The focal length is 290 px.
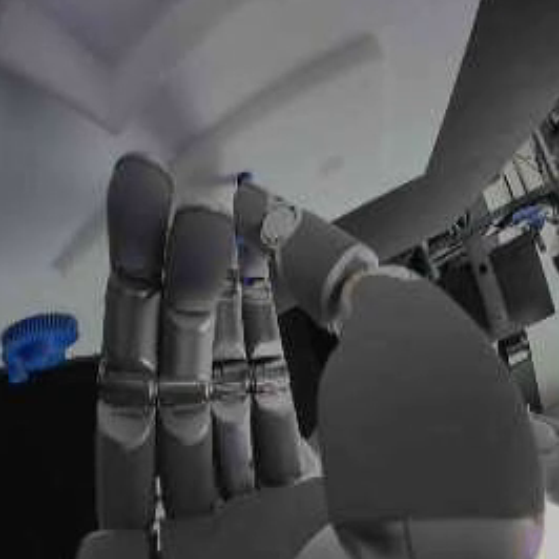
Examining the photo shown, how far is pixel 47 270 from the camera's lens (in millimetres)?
125

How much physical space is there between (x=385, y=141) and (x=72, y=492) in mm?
866

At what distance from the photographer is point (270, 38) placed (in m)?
0.081

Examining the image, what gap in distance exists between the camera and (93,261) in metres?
0.144

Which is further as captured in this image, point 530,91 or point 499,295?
point 499,295

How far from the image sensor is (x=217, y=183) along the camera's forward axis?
139mm

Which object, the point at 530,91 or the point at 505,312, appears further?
the point at 505,312

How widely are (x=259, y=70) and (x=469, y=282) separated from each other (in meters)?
1.226

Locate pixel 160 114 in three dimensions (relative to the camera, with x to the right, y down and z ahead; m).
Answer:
(-0.041, -0.046, 0.089)

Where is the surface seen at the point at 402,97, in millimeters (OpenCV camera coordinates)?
(63, -79, 133)

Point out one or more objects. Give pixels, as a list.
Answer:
- gear (45, 335)

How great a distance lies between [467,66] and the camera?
13.0cm

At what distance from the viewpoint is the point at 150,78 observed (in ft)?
0.224

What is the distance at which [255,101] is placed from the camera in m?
0.103

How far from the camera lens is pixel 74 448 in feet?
1.974

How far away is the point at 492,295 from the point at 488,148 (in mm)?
937

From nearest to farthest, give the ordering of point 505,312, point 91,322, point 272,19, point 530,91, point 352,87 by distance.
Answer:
1. point 272,19
2. point 352,87
3. point 530,91
4. point 91,322
5. point 505,312

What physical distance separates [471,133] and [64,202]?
285 millimetres
